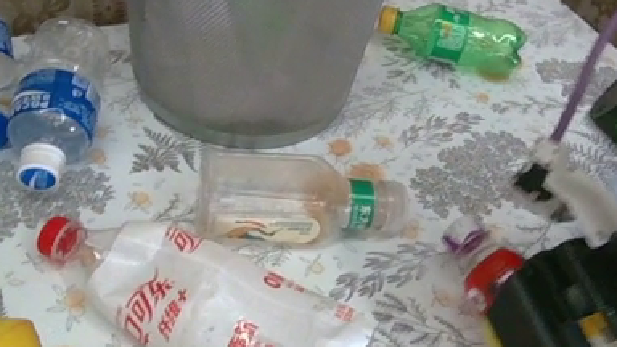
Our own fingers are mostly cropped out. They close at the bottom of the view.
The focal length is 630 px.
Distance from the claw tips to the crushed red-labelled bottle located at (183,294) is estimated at 13.0 inches.
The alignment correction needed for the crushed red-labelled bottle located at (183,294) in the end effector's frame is 4.0 inches left and 8.1 inches down.
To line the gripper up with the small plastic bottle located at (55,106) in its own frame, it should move 8.5 inches left and 4.9 inches down.
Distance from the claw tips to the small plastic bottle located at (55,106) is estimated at 16.9 inches.
